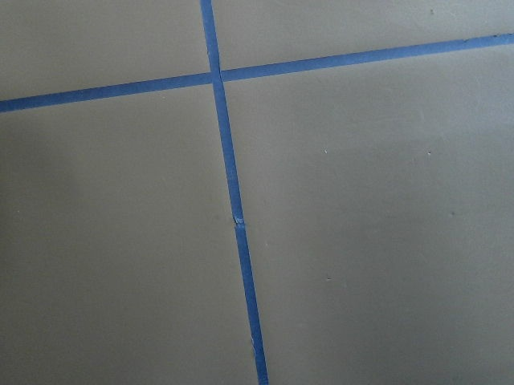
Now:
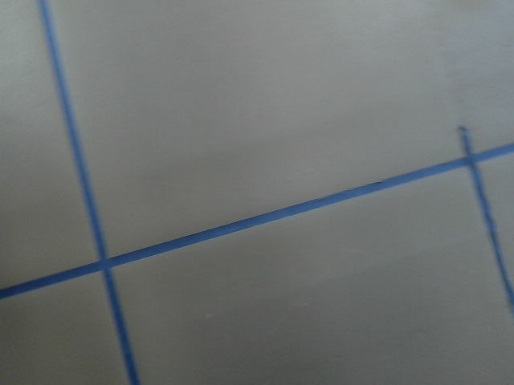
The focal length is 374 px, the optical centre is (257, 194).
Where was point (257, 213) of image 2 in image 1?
[394, 45]
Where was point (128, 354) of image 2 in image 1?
[232, 179]
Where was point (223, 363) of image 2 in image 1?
[332, 203]
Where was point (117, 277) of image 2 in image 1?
[229, 92]
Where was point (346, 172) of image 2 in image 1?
[497, 14]
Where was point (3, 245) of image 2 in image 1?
[101, 36]
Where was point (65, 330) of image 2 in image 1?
[165, 144]
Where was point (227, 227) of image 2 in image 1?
[359, 55]
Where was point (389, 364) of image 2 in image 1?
[500, 227]
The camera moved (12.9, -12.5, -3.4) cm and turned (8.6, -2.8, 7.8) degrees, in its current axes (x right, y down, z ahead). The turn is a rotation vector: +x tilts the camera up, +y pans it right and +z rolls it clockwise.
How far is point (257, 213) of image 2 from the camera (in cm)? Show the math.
Match in image 1: (394, 45)
Lens distortion: small
With the camera's turn undone = (394, 45) rotated by (-8.6, 2.8, -7.8) degrees = (390, 87)
Disparity in x = 390 − 257 = 133 px
Pixels from centre = 390 − 257 = 133 px
Depth = (focal length × move right − pixels from centre × move ahead) / disparity = (374 × 12.9 − 133 × (-3.4)) / 133 = (4824.6 − (-452.2)) / 133 = 5276.8 / 133 = 39.7 cm
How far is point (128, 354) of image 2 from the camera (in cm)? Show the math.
Match in image 1: (232, 179)
Lens distortion: small
With the camera's turn undone = (232, 179) rotated by (-8.6, 2.8, -7.8) degrees = (252, 237)
Disparity in x = 252 − 128 = 124 px
Pixels from centre = 252 − 257 = -5 px
Depth = (focal length × move right − pixels from centre × move ahead) / disparity = (374 × 12.9 − (-5) × (-3.4)) / 124 = (4824.6 − 17) / 124 = 4807.6 / 124 = 38.8 cm
